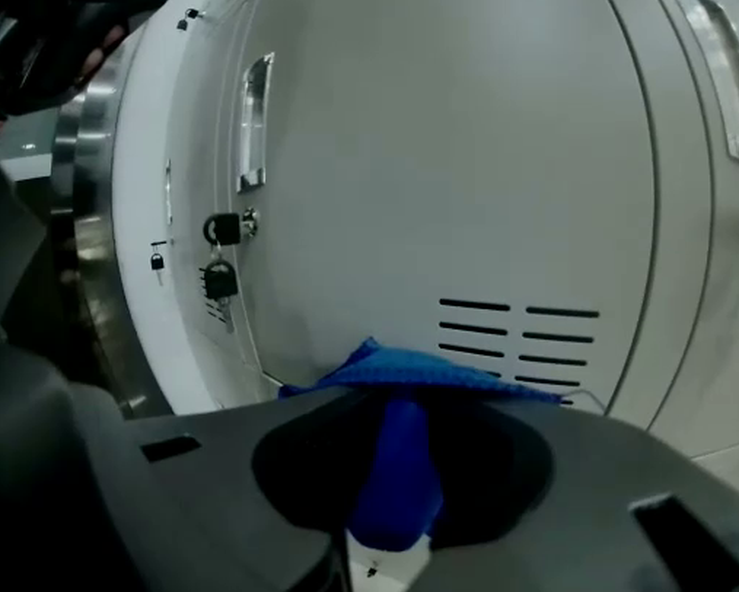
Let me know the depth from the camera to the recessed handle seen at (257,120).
about 0.126 meters
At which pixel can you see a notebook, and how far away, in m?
can't see any notebook
